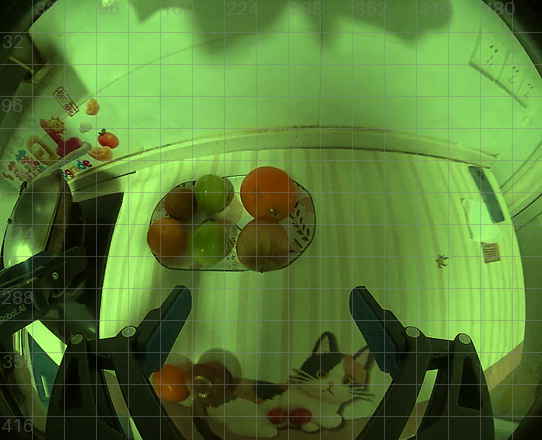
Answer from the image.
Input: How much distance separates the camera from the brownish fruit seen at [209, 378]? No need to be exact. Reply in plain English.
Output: The estimated depth of the brownish fruit seen at [209, 378] from the camera is 20cm.
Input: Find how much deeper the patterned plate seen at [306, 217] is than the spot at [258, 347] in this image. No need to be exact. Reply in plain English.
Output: Relative to the spot at [258, 347], the patterned plate seen at [306, 217] is further back by 4cm.
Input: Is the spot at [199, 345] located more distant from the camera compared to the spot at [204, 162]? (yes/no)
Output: No
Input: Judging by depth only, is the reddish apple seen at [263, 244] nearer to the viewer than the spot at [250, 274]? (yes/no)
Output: Yes
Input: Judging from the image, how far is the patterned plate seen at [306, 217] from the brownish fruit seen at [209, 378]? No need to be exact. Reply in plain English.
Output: The real-world distance between the patterned plate seen at [306, 217] and the brownish fruit seen at [209, 378] is approximately 26cm.
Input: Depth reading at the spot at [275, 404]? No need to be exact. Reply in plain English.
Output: The distance between the camera and the spot at [275, 404] comes out to 22cm.
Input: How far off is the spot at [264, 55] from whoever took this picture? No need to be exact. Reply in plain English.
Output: The spot at [264, 55] lies at roughly 21cm from the camera.
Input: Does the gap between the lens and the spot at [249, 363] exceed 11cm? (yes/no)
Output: Yes
